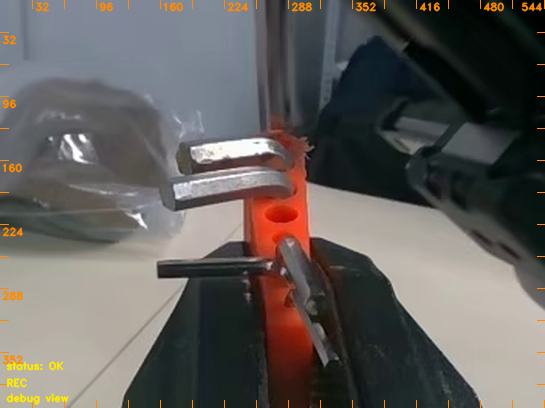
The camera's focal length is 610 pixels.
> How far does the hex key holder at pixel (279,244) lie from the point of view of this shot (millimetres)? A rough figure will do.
82 millimeters
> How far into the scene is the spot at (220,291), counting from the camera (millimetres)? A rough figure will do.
76 millimeters
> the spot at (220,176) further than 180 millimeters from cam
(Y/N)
N
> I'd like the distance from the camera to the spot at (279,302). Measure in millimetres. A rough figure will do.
78 millimeters
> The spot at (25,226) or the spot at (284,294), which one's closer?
the spot at (284,294)
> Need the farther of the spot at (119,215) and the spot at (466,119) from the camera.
the spot at (119,215)
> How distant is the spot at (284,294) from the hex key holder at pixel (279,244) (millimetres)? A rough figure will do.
7 millimeters
